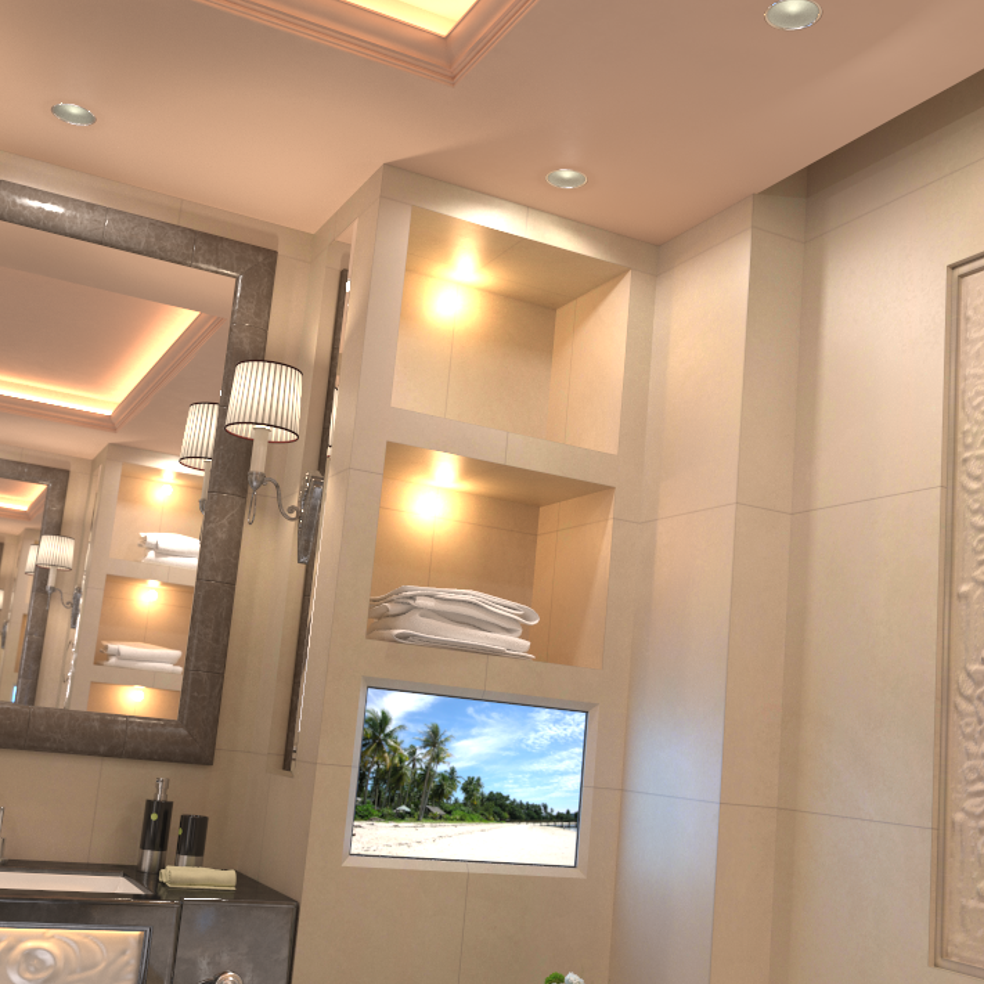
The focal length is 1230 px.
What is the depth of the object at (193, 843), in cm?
276.2
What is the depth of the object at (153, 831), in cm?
280.2
